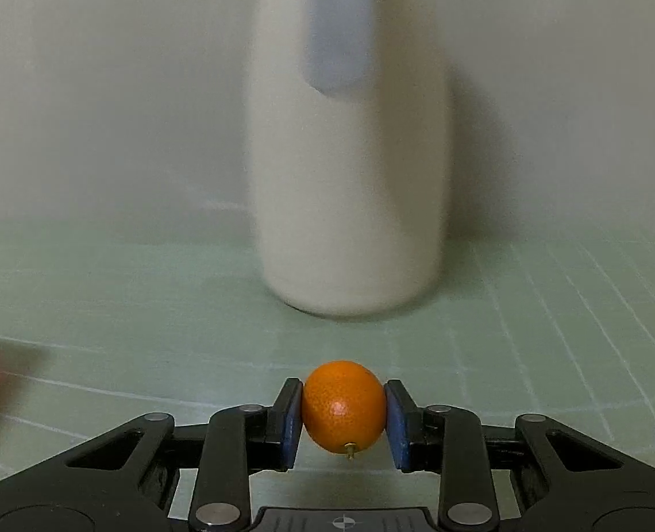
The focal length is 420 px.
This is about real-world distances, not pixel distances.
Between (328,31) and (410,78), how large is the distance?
0.257ft

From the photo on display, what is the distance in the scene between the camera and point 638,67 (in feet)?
0.955

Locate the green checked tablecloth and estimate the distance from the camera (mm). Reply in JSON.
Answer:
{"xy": [575, 350], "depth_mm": 221}

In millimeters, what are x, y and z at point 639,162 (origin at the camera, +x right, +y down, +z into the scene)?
(301, -105, 330)

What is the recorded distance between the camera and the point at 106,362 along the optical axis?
224mm

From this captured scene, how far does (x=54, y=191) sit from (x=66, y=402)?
325mm

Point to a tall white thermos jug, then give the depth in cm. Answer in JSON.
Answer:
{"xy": [351, 143], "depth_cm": 21.2}

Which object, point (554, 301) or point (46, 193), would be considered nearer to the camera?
point (554, 301)

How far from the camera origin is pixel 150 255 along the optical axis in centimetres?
34.8

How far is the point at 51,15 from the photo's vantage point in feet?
1.077

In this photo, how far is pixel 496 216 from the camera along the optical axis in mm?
377

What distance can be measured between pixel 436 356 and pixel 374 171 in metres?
0.105

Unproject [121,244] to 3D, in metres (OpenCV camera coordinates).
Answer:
(-0.194, -0.022, 0.373)

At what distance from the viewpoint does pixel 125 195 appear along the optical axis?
41.1 centimetres

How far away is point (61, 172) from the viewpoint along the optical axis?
0.407 metres

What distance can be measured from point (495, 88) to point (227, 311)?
0.281 meters

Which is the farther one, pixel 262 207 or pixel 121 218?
pixel 121 218

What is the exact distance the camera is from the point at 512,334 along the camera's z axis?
0.238m
